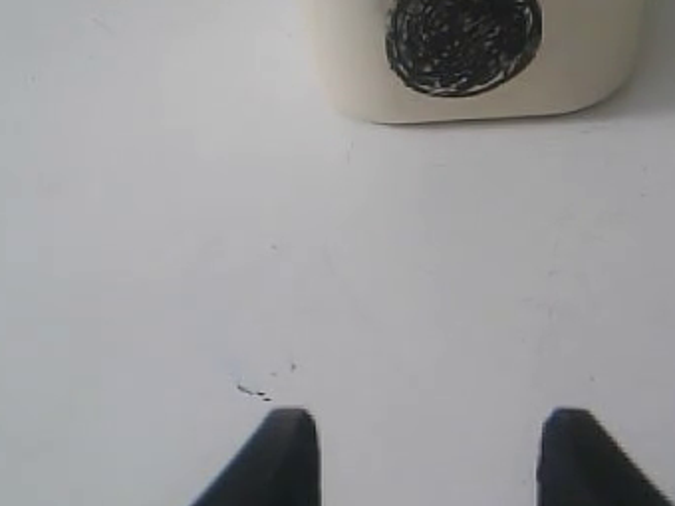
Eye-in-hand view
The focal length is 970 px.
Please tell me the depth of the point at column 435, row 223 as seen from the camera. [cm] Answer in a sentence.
The point at column 435, row 223 is at a depth of 36.8 cm.

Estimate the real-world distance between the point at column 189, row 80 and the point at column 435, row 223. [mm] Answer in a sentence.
The actual distance between the point at column 189, row 80 and the point at column 435, row 223 is close to 179 mm.

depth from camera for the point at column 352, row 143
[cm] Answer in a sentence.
The range from the camera to the point at column 352, row 143 is 42.1 cm.

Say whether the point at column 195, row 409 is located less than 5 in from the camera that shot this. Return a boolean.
false

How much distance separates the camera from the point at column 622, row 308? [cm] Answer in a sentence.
From the lens, the point at column 622, row 308 is about 31.7 cm away.

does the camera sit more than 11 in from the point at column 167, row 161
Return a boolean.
true

